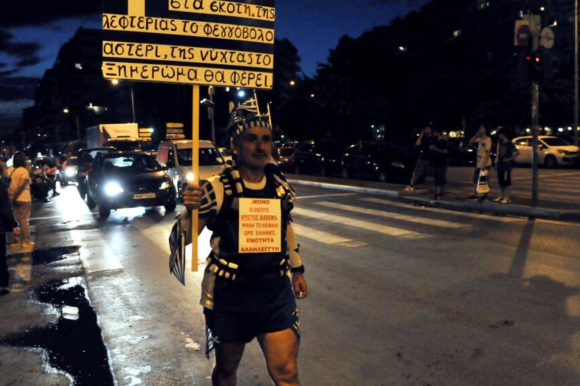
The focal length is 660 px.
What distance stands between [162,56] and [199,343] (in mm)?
2519

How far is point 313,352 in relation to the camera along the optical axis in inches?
210

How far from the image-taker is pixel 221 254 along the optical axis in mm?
3517

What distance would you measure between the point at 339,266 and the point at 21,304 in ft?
12.9

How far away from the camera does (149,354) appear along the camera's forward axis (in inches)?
215

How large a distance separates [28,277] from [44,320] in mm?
2497

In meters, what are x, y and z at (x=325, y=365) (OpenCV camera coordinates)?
(0.27, 1.32, 5.02)

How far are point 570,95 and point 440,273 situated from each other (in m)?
39.2

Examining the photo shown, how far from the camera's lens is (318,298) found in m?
7.09

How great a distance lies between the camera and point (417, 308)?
6.54 meters

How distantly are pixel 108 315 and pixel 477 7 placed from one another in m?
78.2

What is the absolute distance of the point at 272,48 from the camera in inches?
252

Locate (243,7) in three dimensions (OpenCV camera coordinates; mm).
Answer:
(-424, -1691, 6032)

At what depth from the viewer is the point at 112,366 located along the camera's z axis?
17.1 feet

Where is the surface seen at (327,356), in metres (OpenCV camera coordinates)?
(0.30, 1.30, 5.24)

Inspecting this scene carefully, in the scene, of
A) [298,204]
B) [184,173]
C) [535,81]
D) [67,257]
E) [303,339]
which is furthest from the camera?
[184,173]

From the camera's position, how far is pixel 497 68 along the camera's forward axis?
2061 inches

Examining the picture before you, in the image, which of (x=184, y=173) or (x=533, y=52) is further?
(x=184, y=173)

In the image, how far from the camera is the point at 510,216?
13229 mm

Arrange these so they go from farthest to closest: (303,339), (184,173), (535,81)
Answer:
(184,173) → (535,81) → (303,339)

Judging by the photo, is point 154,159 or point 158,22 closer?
point 158,22

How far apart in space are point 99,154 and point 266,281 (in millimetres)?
15184
